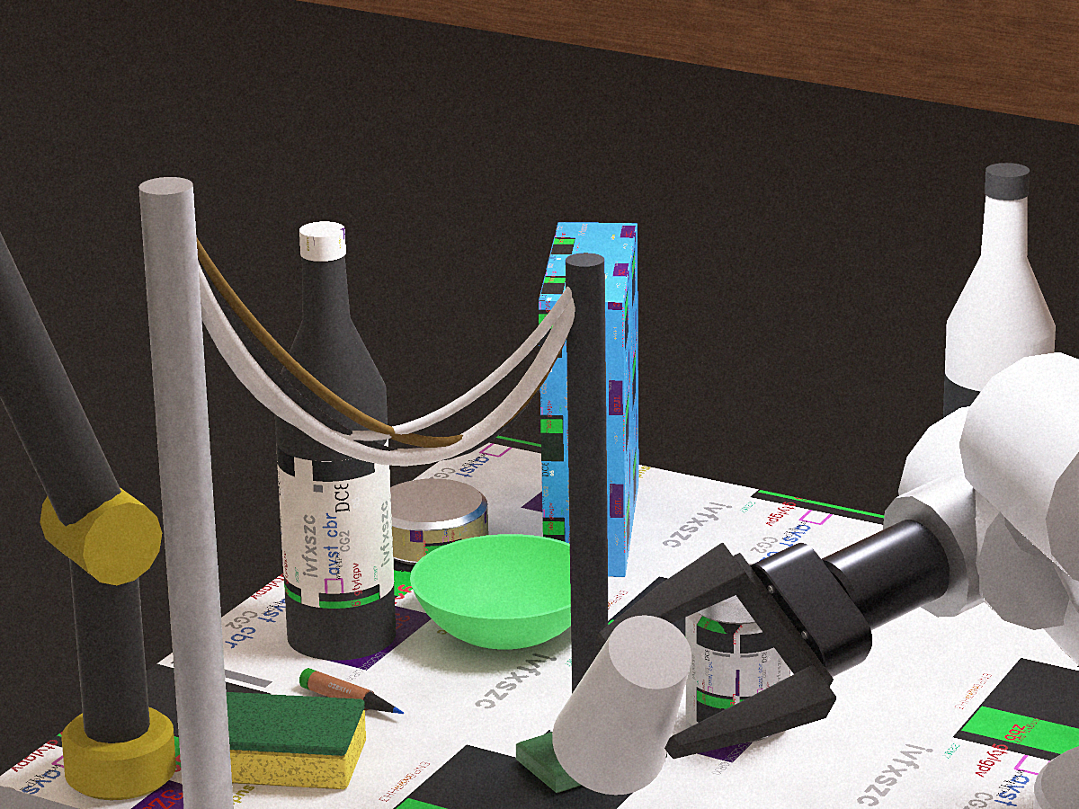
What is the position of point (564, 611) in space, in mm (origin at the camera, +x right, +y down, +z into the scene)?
(17, 141, 2096)

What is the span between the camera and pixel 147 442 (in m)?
4.515

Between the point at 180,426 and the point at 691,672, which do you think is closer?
the point at 180,426

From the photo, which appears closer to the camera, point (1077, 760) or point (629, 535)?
point (1077, 760)

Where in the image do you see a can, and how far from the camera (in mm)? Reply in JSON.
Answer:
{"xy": [434, 516], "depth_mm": 2251}

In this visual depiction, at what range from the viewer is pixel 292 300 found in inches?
198.24

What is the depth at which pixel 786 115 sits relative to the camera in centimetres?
589.2

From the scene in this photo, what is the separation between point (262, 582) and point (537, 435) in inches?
23.35

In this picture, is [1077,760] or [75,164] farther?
[75,164]

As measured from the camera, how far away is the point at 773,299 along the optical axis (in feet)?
16.406

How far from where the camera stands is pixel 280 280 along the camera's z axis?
16.811ft

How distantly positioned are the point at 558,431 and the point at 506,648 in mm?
169

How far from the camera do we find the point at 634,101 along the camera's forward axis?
5.993m

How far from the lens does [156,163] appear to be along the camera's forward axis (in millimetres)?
5696

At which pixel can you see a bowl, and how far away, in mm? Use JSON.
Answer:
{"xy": [497, 589], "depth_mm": 2195}

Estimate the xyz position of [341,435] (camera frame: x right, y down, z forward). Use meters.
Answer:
(-0.116, 0.018, 1.801)

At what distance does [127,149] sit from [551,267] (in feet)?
12.021

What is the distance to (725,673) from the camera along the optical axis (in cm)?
198.2

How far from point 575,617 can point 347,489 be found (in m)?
0.216
